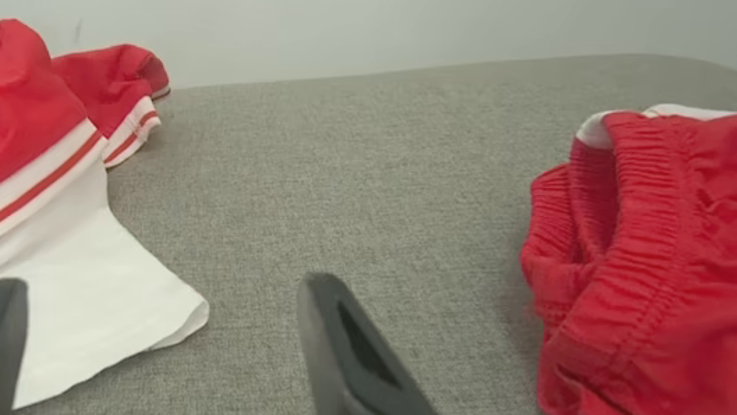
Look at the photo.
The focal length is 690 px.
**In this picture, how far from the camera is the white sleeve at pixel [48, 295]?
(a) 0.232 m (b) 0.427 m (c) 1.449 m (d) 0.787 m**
(a) 0.232 m

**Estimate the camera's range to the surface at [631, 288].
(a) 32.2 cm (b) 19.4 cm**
(b) 19.4 cm

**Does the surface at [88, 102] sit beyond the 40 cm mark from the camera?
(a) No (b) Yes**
(a) No

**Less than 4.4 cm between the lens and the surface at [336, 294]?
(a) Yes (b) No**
(b) No

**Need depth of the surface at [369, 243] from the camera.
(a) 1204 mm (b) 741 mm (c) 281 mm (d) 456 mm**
(c) 281 mm

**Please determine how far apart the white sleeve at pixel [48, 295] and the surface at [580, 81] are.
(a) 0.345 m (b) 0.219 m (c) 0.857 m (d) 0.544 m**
(a) 0.345 m

